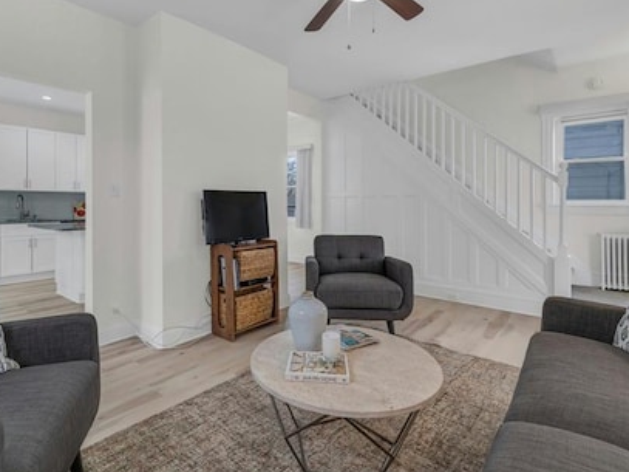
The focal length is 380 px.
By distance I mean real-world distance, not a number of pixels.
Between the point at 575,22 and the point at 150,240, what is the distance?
392 cm

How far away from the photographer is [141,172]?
119 inches

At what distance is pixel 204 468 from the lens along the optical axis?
1.65m

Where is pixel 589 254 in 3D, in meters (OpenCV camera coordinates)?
(3.26, 0.19, 4.85)

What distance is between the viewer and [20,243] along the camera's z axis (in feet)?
16.3

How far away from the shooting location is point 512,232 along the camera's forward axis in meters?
4.03

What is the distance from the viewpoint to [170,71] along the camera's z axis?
2802mm

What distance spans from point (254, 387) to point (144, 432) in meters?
0.66

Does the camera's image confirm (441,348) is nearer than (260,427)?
No

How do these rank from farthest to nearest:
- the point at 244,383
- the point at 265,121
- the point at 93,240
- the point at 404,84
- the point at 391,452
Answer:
the point at 404,84
the point at 265,121
the point at 93,240
the point at 244,383
the point at 391,452

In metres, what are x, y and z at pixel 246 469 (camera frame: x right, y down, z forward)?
(-0.29, 0.96, 1.65)

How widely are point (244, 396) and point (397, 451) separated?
2.96 feet

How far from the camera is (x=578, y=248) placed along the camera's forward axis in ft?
16.1

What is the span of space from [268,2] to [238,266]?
2030mm

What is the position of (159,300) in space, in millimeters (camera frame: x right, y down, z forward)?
(-1221, 495, 2930)

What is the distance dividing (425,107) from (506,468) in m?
4.30

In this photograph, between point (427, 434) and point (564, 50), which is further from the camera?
point (564, 50)

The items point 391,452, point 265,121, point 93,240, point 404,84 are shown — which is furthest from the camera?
point 404,84

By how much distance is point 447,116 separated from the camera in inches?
187

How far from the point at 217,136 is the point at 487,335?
2840 millimetres

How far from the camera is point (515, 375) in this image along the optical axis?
2593 millimetres

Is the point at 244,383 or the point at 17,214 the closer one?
the point at 244,383

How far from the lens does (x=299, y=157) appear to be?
6.46 m
